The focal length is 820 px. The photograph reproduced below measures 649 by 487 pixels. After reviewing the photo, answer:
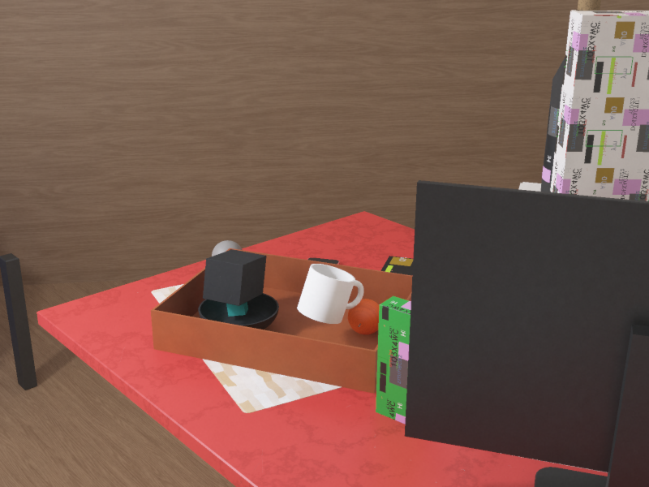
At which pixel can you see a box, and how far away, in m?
(234, 277), 1.433 m

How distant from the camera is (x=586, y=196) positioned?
889 mm

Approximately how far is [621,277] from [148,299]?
980 mm

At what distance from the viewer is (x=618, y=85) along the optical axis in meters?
1.064

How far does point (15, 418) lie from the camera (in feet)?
9.010

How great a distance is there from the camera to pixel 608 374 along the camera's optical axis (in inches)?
37.46

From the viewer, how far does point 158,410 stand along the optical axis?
1260 mm

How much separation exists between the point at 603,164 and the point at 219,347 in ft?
2.215

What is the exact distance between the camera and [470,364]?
3.276ft

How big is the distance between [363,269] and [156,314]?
1.319 feet

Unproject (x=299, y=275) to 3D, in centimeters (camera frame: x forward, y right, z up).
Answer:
(162.2, -4.9, -6.3)

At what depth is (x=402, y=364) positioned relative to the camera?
3.908 ft

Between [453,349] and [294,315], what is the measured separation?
58.6cm

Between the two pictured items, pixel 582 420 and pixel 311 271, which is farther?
pixel 311 271

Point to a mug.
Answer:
(328, 294)

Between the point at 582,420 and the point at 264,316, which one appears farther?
the point at 264,316

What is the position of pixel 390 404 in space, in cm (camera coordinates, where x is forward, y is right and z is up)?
(122.9, 9.9, -24.0)

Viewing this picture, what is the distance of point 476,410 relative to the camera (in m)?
1.019
